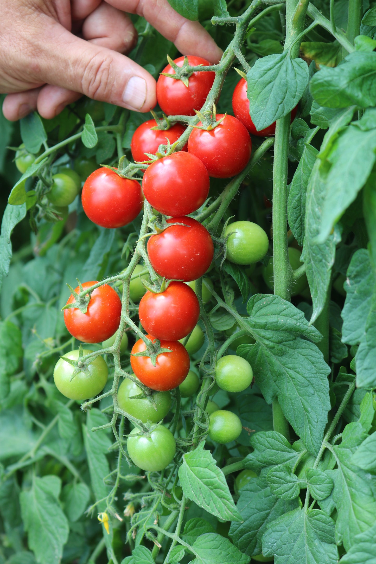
**Set the gripper width for the tomato leaf @ (207, 484): how wide is it?**
20 mm

**wondering how long the green leaf @ (288, 365) is**
84 mm

**how wide would u say the green leaf @ (288, 365) is**
36 mm

